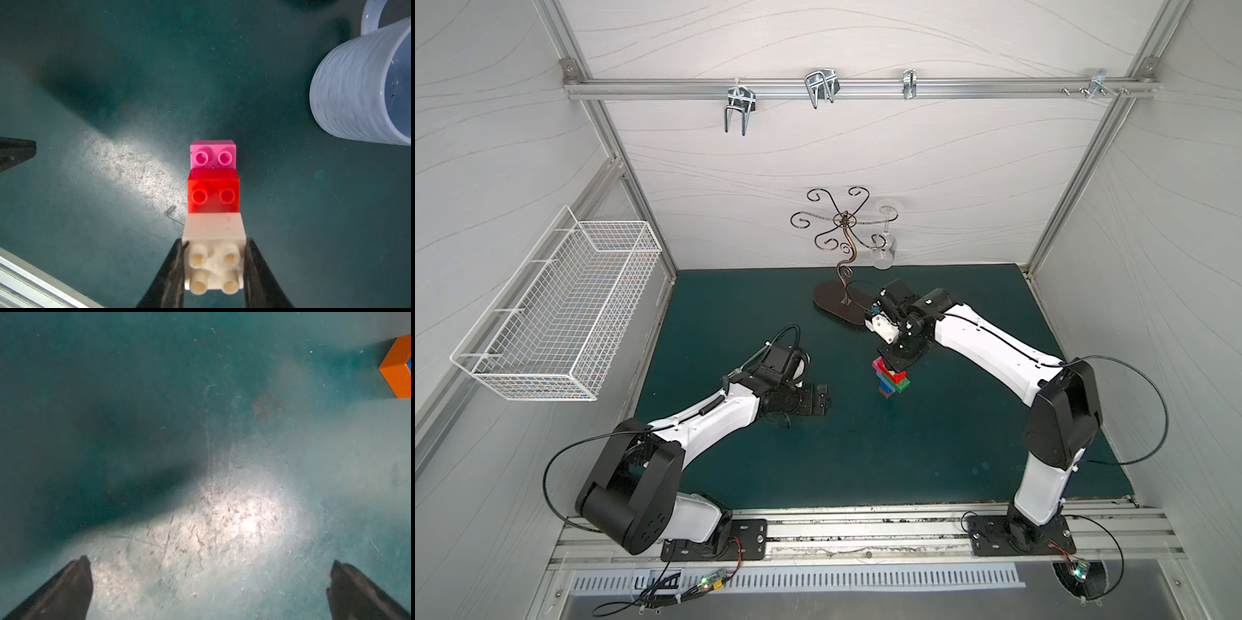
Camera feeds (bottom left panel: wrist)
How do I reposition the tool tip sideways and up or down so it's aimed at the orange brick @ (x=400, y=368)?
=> Right by 126 millimetres, up by 50 millimetres.
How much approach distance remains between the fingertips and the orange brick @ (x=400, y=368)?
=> Approximately 107 millimetres.
